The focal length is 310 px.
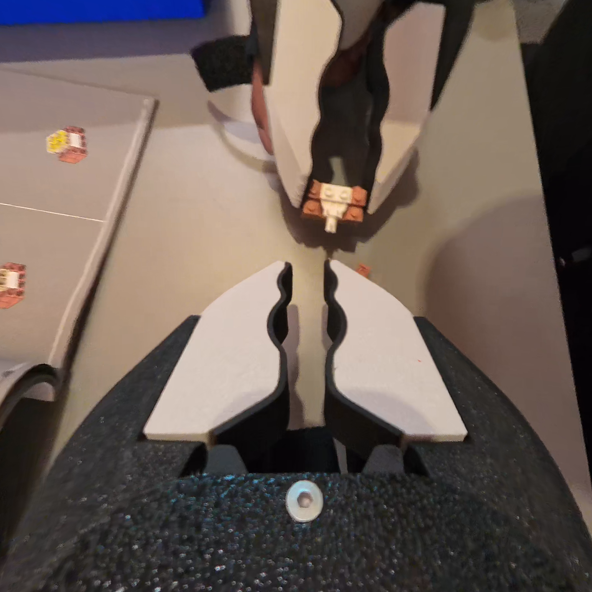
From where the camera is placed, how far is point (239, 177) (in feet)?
0.668

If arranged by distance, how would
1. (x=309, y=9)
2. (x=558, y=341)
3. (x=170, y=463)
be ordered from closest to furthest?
(x=170, y=463) < (x=309, y=9) < (x=558, y=341)

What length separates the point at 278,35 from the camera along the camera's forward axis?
12.6 cm

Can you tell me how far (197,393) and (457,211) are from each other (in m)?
0.204

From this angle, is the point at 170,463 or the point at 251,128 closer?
the point at 170,463

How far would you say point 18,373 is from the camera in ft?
0.476

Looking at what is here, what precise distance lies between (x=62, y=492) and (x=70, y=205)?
7.46 inches

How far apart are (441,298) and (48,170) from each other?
0.257 m

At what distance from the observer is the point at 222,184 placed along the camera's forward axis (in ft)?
0.664

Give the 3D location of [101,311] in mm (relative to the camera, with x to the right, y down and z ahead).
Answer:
(-111, 8, 183)

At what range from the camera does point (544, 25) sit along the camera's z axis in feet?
4.065

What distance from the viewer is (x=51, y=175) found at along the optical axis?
0.645 feet

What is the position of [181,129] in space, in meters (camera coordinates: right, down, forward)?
(-0.076, -0.112, 0.209)

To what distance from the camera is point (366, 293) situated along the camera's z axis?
0.339 ft

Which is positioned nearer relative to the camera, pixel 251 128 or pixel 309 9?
pixel 309 9

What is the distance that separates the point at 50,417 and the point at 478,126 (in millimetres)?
328

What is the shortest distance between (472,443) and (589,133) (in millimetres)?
230

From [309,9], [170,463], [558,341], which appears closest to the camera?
[170,463]

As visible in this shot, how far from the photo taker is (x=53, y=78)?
212 mm

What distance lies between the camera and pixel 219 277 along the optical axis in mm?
189

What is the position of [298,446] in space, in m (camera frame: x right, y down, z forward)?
(0.002, 0.082, 0.171)

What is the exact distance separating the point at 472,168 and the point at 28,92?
30.4 centimetres
